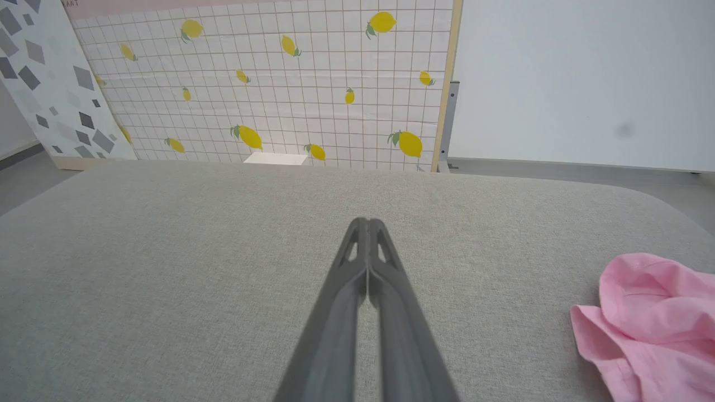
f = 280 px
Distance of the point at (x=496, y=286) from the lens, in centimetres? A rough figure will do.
25 centimetres.
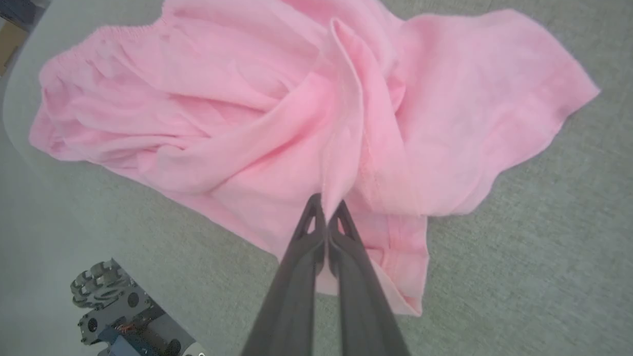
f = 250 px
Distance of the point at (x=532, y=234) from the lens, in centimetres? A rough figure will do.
12 centimetres.
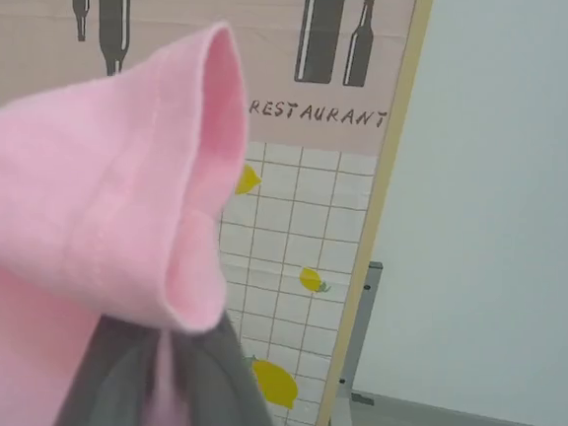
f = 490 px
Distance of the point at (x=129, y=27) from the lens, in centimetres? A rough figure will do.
58 centimetres.
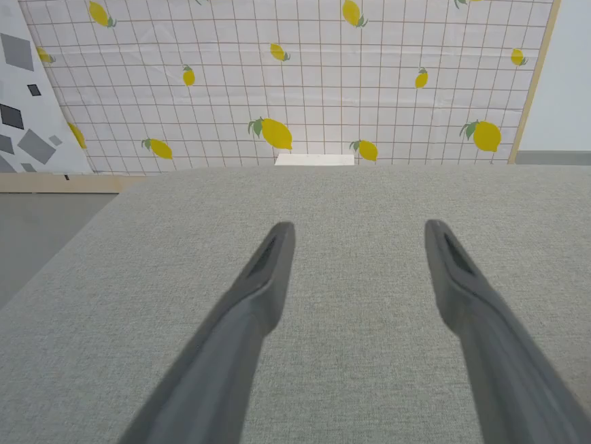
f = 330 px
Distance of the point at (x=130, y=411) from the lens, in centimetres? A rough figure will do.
21 centimetres.
